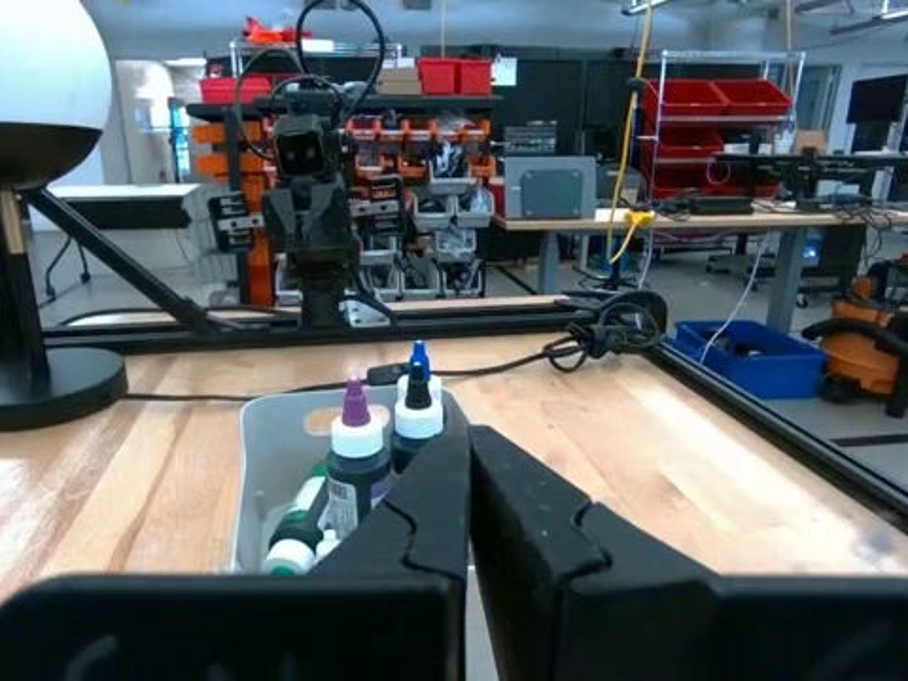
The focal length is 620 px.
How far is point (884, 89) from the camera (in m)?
3.466
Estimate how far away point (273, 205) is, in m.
0.553
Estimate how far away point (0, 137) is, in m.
0.490
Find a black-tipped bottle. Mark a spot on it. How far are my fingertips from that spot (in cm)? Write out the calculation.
Where the fingertips would meet: pixel (466, 449), depth ≈ 10.9 cm
Black-tipped bottle: pixel (417, 409), depth ≈ 34.4 cm
Ahead = object depth − fingertip depth = 34.4 − 10.9 = 23.5 cm
Right of the fingertips ≈ -0.5 cm
Down from the fingertips ≈ 1.8 cm
Straight-line distance = √(ahead² + right² + down²) = √(23.5² + (-0.5)² + 1.8²) = 23.6 cm
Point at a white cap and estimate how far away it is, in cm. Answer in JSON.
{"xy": [292, 557], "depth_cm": 32.7}
